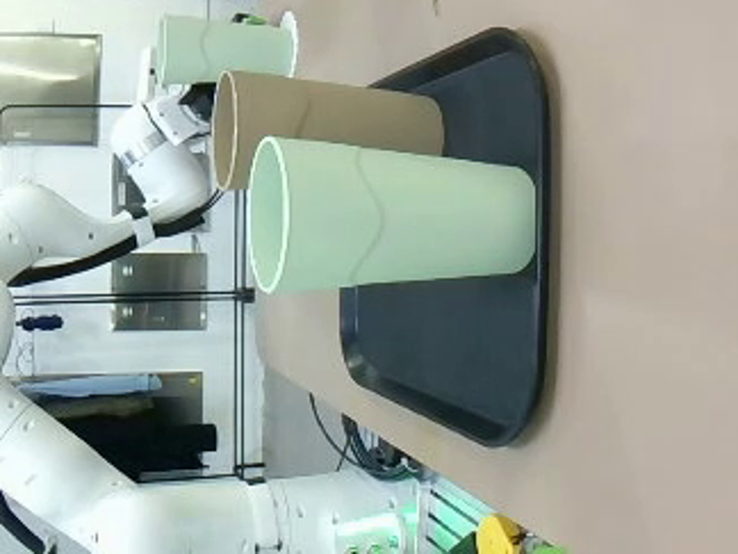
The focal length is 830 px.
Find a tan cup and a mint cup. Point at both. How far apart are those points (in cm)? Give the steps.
Tan cup: pixel (258, 106), depth ≈ 53.8 cm
Mint cup: pixel (345, 215), depth ≈ 42.4 cm
Difference across the image ≈ 10.3 cm
Depth difference = 53.8 − 42.4 = 11.4 cm
Straight-line distance = √(difference across the image² + depth difference²) = √(10.3² + 11.4²) = 15.4 cm
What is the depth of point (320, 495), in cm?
100.4
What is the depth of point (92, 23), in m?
4.159
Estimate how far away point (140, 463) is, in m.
4.140
